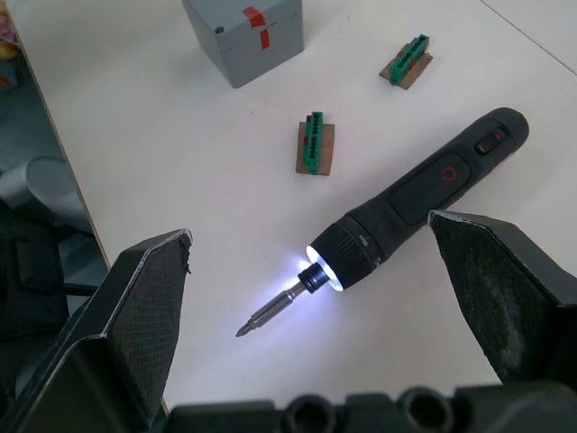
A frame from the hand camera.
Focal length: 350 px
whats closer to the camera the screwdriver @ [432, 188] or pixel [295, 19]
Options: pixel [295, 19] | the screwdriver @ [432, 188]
the screwdriver @ [432, 188]
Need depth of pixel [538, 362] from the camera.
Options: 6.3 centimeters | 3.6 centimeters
6.3 centimeters
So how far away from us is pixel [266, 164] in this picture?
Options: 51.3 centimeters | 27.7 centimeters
27.7 centimeters
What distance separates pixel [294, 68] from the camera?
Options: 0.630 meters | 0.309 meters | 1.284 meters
0.309 meters
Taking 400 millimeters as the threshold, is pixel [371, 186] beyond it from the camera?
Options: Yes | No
No
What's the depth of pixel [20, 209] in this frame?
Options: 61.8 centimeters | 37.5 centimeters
37.5 centimeters
